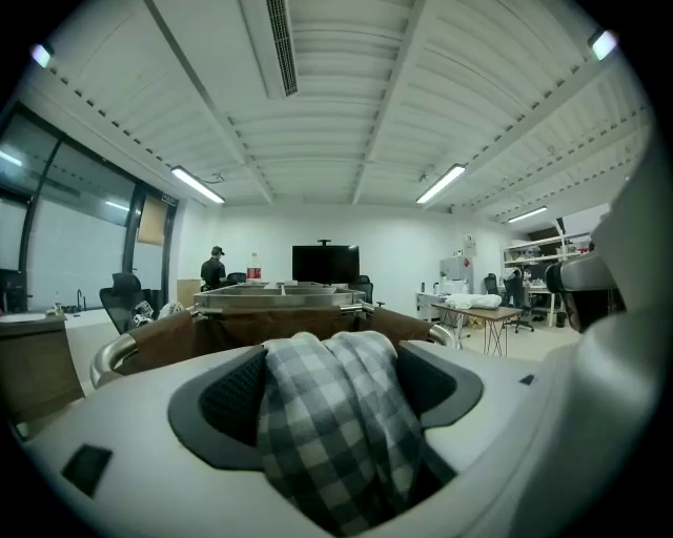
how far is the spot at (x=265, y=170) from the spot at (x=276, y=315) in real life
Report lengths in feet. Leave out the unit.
9.5
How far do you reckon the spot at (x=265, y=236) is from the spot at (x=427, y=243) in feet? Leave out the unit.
12.0
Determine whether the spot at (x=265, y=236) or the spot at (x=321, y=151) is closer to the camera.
spot at (x=321, y=151)
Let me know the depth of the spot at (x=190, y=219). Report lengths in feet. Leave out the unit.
8.0
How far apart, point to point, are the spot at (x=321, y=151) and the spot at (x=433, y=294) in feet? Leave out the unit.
10.8
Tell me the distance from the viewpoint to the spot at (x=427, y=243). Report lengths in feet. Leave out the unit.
11.3
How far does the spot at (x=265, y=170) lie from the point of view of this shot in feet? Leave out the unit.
7.7
